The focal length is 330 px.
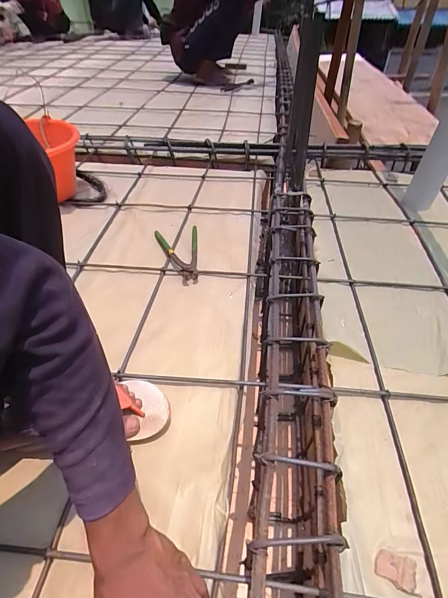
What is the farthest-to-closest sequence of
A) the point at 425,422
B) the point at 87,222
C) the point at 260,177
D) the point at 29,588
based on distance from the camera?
the point at 260,177 → the point at 87,222 → the point at 425,422 → the point at 29,588

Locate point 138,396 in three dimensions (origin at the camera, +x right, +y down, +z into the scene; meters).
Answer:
(-0.127, 0.145, 0.498)

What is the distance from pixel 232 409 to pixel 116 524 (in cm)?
26.1

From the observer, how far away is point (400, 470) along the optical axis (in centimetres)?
43.8

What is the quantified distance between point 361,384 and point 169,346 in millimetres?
328

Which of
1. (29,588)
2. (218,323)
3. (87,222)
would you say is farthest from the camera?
(87,222)

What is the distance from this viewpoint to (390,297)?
66.0 centimetres

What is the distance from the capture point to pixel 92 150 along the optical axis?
1180mm

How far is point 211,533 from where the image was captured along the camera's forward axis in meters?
0.390

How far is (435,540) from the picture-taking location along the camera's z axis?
385 mm

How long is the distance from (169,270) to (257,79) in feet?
5.517

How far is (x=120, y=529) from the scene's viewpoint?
0.271 metres

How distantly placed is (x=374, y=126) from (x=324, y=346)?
1.612 meters

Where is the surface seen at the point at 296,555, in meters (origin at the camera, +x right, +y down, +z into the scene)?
(0.116, 0.411, 0.536)

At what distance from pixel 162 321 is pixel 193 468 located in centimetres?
28.5

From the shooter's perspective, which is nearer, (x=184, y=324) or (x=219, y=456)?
(x=219, y=456)

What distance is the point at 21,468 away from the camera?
454 millimetres

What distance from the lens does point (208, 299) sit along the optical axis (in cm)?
68.3

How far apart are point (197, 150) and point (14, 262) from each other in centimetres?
105.4

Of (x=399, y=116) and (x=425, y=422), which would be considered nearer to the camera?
(x=425, y=422)

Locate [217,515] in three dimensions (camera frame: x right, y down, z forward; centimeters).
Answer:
(-0.8, 26.2, 40.5)

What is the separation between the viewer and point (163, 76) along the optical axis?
1.960 m

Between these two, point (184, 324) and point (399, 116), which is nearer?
point (184, 324)
